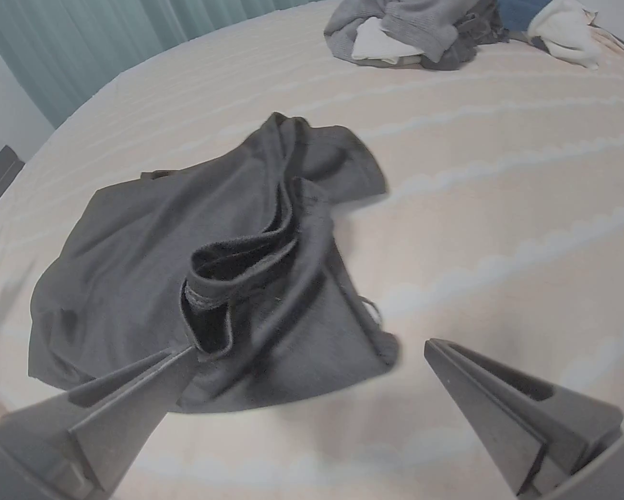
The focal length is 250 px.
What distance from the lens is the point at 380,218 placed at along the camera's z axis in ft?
0.523

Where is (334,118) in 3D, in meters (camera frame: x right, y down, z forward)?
(0.023, -0.129, 0.227)

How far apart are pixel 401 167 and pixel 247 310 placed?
0.148 metres

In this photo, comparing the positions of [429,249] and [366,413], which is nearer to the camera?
[366,413]

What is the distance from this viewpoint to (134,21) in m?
0.908

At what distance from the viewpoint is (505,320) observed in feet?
0.364

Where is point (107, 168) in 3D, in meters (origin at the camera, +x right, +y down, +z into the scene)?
(-0.313, -0.117, 0.298)

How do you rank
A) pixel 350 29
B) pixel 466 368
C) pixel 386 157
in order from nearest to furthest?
pixel 466 368, pixel 386 157, pixel 350 29

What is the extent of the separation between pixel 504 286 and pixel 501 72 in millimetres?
303

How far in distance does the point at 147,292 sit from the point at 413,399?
16.6cm

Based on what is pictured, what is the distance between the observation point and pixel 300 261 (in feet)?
0.446

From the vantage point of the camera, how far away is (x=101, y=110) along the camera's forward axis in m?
0.548

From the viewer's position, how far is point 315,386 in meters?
0.110

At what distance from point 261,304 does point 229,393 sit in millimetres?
49

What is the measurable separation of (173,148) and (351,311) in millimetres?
287

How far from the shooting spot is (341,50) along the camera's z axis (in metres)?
0.297

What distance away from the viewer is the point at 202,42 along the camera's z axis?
735 millimetres

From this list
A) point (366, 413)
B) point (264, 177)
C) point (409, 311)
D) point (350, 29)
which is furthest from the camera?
point (350, 29)

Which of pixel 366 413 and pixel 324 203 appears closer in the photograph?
pixel 366 413

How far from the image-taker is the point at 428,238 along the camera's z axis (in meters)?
0.145

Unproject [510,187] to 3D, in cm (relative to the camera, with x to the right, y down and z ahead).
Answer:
(14.4, -4.2, 14.8)

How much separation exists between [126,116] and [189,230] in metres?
0.497

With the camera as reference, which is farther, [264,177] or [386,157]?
[386,157]
